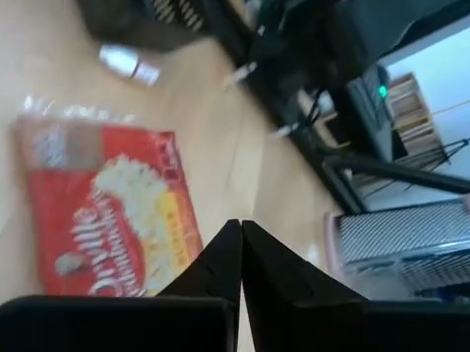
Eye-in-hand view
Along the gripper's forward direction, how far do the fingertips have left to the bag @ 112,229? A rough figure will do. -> 8 centimetres
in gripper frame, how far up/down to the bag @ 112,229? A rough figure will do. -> Down: 4 centimetres
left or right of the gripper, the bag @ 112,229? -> Left
